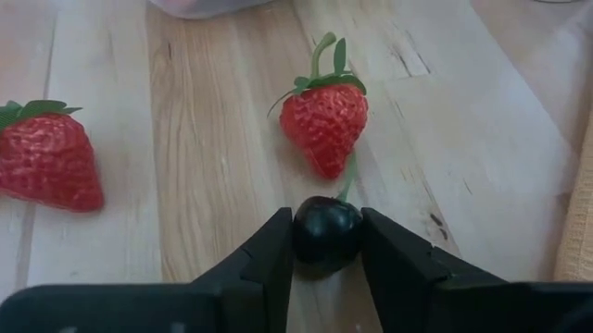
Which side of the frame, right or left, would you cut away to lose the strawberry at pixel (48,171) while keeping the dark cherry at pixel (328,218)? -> left
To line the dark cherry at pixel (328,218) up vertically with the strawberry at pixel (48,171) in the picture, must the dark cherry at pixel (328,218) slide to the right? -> no
